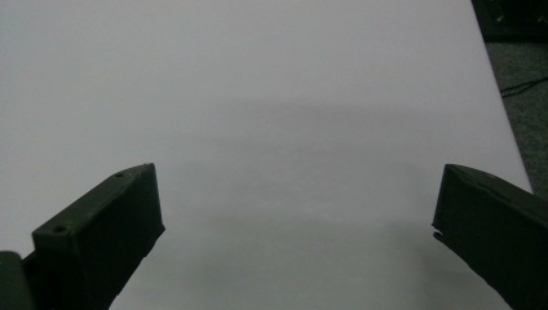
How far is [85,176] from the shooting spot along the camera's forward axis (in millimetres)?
152

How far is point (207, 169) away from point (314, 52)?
0.328 feet

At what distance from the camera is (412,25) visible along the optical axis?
0.181 m

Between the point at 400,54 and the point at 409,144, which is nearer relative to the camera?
the point at 409,144

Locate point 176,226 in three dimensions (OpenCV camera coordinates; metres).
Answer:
(-0.047, 0.035, 0.135)

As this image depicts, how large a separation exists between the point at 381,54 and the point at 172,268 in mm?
165

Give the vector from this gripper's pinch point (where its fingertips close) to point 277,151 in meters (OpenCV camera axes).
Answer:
(-0.007, -0.008, 0.035)

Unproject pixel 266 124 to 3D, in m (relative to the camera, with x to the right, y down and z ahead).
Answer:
(-0.004, -0.017, 0.156)

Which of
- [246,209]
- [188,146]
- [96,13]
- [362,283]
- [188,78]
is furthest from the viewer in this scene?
[96,13]

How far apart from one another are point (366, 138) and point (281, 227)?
0.063 meters

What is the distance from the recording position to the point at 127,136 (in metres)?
0.163

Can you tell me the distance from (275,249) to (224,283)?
0.086 ft

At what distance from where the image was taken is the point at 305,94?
0.163 meters

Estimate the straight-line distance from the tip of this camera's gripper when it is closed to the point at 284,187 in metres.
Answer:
0.028

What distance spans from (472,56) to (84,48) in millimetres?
260

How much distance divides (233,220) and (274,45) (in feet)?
0.381

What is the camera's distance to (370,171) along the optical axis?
13.7cm

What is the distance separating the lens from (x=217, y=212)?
0.448 ft

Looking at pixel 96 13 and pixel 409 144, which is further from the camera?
pixel 96 13

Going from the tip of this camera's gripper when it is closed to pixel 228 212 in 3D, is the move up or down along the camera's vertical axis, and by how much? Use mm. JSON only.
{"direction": "down", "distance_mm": 21}

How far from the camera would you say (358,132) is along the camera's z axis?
5.77 inches

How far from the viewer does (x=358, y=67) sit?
16.8cm

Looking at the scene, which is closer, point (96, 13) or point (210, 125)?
point (210, 125)

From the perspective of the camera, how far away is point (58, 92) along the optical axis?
0.611 ft

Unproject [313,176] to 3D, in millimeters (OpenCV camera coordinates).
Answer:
(20, 11, 140)

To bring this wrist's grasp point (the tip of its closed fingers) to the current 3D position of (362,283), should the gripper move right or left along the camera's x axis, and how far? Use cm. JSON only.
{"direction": "right", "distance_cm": 2.8}

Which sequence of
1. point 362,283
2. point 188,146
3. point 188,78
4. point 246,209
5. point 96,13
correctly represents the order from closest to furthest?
point 362,283
point 246,209
point 188,146
point 188,78
point 96,13
